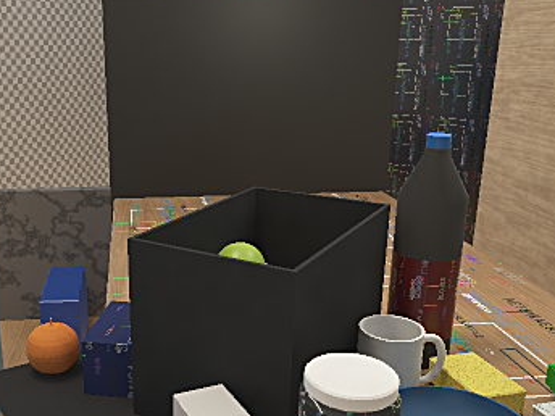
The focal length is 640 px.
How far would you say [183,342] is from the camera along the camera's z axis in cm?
68.7

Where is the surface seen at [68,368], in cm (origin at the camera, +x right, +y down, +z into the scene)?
(-27.7, 21.3, 82.0)

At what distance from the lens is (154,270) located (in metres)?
0.683

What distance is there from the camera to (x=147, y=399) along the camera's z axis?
73.0 cm

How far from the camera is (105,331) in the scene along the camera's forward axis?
0.790 m

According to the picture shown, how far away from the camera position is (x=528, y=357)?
0.952m

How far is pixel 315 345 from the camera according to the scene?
2.254 ft

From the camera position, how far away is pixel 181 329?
68.4cm

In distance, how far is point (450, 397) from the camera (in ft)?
2.499

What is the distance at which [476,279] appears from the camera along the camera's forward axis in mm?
1247
